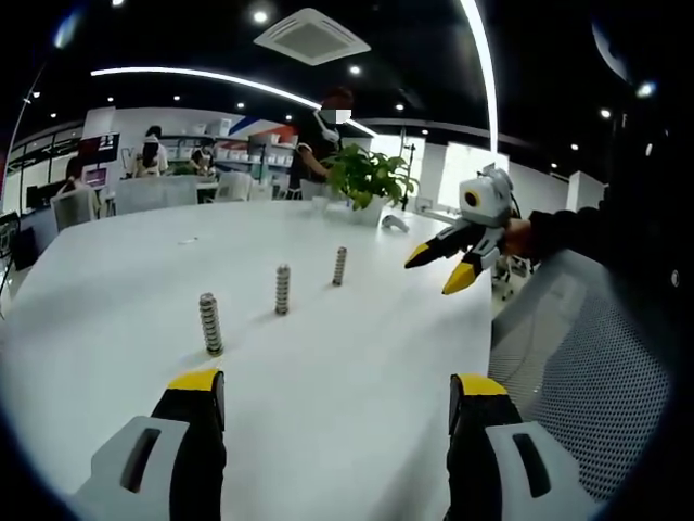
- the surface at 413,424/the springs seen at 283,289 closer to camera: The surface at 413,424.
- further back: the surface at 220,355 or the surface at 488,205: The surface at 488,205.
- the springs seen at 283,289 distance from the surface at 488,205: 28.5 cm.
